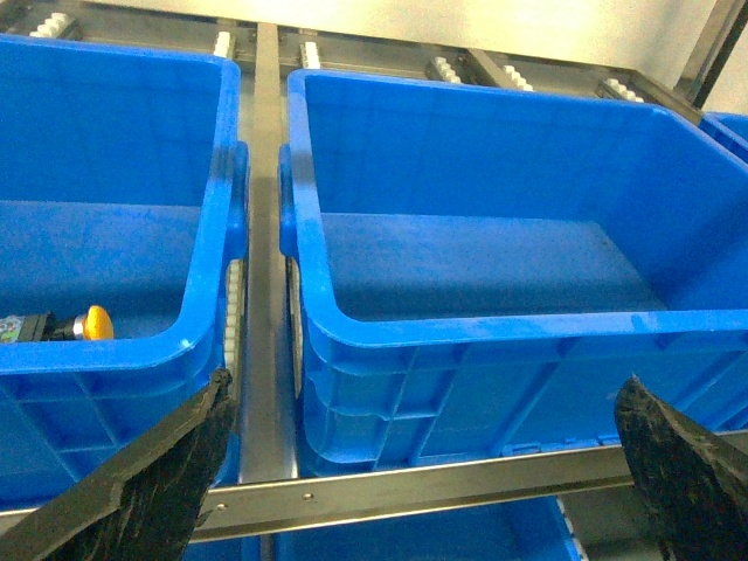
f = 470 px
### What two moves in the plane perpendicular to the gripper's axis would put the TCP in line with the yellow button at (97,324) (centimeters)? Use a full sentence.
In the gripper's own frame, pointing the fingers straight at the yellow button at (97,324) calls for a shift of 22cm to the left and 12cm down.

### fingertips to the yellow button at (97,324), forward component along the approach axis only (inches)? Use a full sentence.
Moving straight along its axis, the tool tip reaches the level of the yellow button at (97,324) after 8in.

